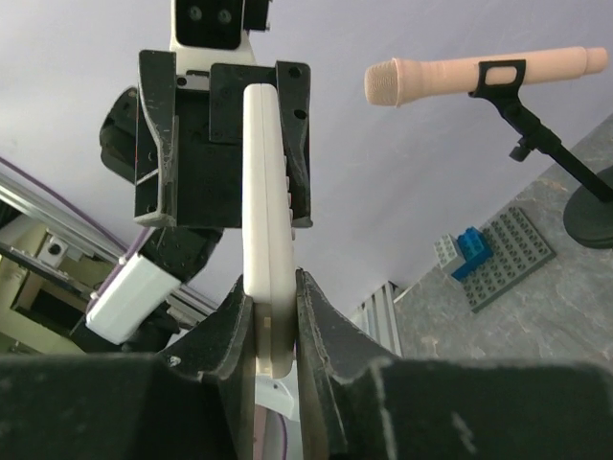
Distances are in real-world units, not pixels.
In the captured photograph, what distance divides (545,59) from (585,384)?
476mm

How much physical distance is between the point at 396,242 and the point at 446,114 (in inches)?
9.57

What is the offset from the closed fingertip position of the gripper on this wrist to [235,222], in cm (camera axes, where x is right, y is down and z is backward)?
(-3.1, -2.2, -9.1)

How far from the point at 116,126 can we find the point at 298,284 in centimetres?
24.7

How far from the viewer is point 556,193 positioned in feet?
1.942

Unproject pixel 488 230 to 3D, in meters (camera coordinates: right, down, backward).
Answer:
(0.278, 0.001, -0.649)

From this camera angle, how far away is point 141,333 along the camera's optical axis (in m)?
0.520

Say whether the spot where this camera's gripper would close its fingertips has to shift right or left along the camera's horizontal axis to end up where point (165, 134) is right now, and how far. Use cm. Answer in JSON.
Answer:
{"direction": "left", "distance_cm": 5.8}

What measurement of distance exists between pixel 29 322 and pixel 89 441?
4893 millimetres

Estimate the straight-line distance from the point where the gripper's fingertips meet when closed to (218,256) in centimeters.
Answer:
68.0

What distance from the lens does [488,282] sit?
1.925 ft

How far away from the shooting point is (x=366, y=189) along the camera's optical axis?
0.725 m

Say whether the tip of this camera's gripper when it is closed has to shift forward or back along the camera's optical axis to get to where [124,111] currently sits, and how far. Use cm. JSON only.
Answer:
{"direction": "forward", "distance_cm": 15.6}

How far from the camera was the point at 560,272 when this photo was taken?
0.511 m

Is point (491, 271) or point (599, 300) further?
point (491, 271)

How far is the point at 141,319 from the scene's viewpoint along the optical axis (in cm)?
46.8

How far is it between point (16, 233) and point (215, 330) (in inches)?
184.41

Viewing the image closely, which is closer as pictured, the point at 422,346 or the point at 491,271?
the point at 491,271

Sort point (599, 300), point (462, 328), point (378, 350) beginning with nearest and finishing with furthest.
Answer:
point (378, 350)
point (599, 300)
point (462, 328)

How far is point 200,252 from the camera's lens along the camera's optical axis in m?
0.365

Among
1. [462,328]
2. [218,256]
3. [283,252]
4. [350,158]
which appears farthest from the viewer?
[218,256]

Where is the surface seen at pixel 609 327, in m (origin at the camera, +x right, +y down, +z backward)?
(0.300, 0.096, -0.426)

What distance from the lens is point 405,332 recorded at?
2.262 ft

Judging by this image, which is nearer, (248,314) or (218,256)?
(248,314)

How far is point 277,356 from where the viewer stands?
0.135 meters

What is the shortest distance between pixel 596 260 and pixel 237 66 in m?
0.453

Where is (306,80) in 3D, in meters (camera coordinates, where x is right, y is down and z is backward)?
(0.000, -0.088, -0.244)
